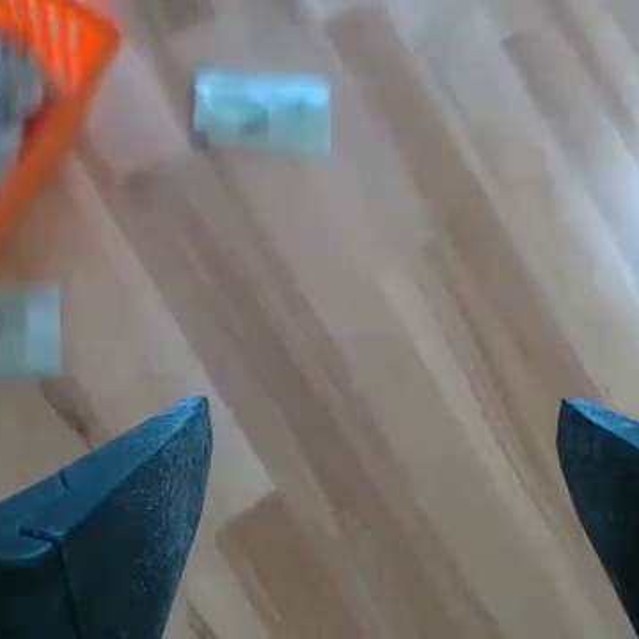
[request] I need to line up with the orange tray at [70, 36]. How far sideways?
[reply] 10.6 cm to the left to line up with the orange tray.
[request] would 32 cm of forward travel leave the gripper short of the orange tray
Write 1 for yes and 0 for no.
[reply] 0
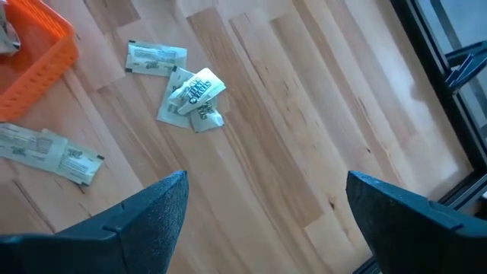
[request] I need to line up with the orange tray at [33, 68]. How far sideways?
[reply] 18.2 cm to the left to line up with the orange tray.
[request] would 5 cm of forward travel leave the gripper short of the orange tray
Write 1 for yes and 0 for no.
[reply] 1
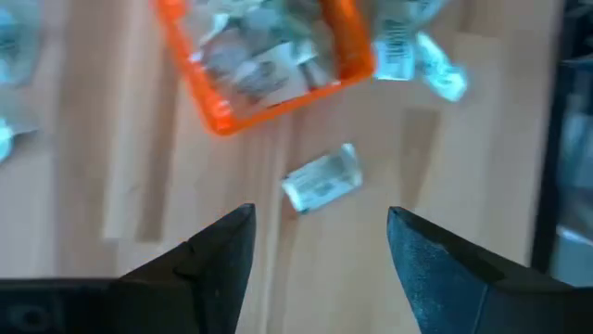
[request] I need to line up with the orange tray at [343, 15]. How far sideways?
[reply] 1.9 cm to the right to line up with the orange tray.
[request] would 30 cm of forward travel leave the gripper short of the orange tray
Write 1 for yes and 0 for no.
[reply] 0
